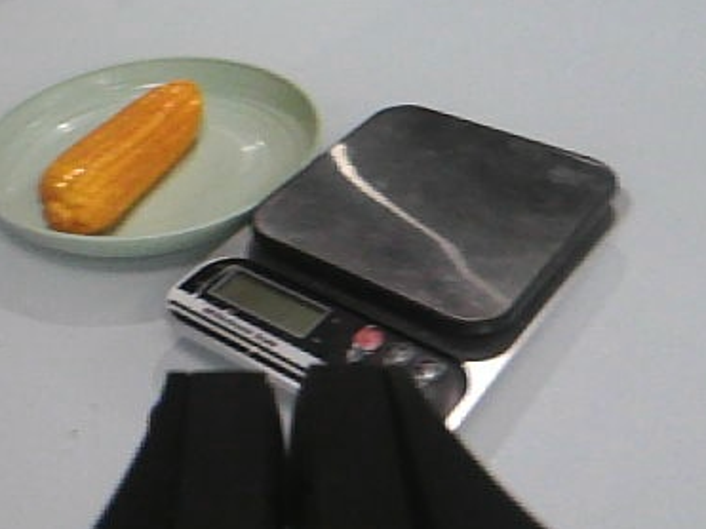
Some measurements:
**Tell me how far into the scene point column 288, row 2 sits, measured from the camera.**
74.4 centimeters.

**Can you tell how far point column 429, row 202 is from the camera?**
45.5 centimeters.

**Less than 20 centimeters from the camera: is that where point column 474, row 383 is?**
No.

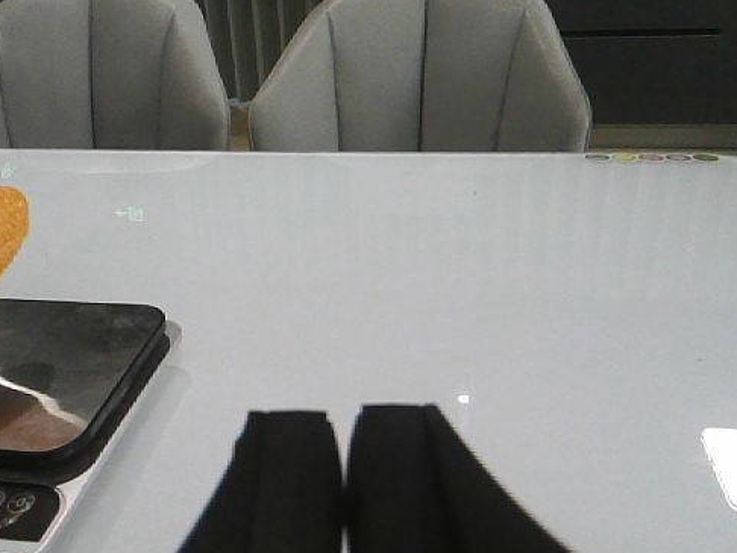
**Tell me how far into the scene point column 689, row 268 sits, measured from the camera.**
60.0 centimeters.

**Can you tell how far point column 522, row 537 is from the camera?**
8.5 centimeters.

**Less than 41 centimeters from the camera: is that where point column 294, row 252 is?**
No.

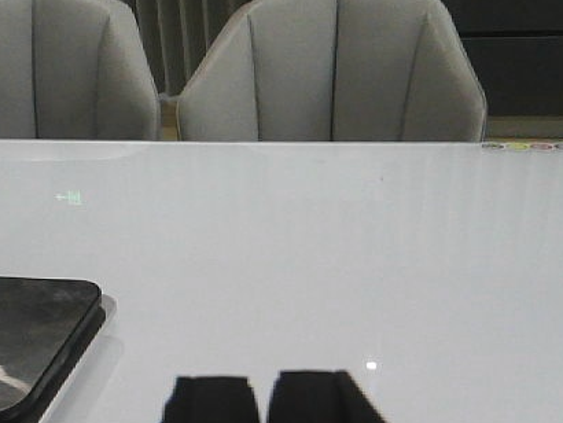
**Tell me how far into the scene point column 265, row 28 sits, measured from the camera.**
115.1 centimeters.

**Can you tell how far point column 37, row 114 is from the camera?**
121.8 centimeters.

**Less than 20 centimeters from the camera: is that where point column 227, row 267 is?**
No.

